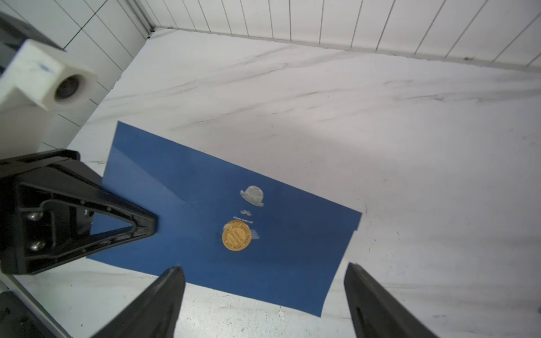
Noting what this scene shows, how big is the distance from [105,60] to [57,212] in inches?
25.98

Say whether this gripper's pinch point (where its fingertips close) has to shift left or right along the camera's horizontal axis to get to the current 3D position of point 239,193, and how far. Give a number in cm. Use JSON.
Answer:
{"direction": "left", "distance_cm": 2.1}

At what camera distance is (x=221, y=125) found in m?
0.431

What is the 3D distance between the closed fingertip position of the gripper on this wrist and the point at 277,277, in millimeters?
88

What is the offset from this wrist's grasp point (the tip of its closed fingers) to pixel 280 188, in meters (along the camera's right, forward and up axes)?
(0.012, 0.059, 0.036)

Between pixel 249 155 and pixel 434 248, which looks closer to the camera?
pixel 434 248

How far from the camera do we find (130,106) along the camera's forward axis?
505 millimetres

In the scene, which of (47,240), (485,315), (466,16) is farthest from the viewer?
(466,16)

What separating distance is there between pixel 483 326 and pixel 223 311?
343 mm

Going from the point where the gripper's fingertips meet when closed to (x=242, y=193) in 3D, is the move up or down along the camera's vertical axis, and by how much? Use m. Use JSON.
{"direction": "up", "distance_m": 0.032}

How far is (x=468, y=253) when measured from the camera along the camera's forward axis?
26.8 centimetres

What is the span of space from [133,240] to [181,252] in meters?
0.036

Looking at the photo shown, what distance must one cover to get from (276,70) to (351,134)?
236 millimetres

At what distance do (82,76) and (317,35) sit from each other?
1.610 ft

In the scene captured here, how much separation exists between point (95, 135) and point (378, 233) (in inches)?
26.24

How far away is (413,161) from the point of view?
329 mm

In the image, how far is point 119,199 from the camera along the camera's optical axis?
140mm

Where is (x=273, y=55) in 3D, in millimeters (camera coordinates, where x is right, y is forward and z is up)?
(21, 490, 274)

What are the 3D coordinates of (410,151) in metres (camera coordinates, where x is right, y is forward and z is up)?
(0.259, 0.337, 0.030)

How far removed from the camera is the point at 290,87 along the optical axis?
0.439 metres

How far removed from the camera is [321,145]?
37.1 cm

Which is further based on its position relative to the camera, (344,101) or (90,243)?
(344,101)

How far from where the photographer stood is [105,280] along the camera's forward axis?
0.342 metres

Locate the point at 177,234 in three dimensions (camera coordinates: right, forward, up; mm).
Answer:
(-70, 151, -49)

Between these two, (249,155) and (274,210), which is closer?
(274,210)

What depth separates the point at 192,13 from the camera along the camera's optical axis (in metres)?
0.554

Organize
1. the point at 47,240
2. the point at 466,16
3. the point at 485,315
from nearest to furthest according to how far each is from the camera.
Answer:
the point at 47,240
the point at 485,315
the point at 466,16
